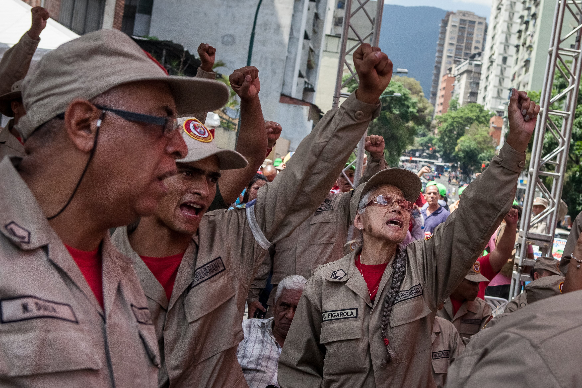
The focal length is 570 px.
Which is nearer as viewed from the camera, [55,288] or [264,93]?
[55,288]

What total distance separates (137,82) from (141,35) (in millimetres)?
31424

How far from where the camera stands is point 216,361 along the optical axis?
2.40 metres

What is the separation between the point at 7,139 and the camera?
13.6ft

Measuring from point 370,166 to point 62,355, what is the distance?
421 cm

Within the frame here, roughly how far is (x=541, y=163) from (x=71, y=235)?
27.0 ft

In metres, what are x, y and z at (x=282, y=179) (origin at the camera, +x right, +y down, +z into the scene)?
(-0.04, -0.06, 2.42)

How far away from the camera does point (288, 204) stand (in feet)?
7.89

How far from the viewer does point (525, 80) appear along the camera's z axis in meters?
62.2

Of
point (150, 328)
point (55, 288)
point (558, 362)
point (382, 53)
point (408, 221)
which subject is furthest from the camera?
point (408, 221)

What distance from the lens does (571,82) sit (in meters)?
8.70

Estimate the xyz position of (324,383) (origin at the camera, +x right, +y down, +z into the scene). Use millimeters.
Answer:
(170, 960, 2869)

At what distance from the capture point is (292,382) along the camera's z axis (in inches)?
117

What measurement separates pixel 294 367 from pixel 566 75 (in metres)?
8.52

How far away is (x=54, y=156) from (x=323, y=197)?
1.25 meters

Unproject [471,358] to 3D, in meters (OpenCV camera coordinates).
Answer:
(0.39, 0.36, 1.23)

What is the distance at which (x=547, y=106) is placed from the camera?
26.7 feet

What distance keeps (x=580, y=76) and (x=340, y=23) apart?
2225 inches

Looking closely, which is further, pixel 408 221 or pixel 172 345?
pixel 408 221

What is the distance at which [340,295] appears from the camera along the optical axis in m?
2.95

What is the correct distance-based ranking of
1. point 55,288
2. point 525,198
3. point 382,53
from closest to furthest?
point 55,288 < point 382,53 < point 525,198

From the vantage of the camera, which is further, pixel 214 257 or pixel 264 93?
pixel 264 93

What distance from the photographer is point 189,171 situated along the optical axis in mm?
2623
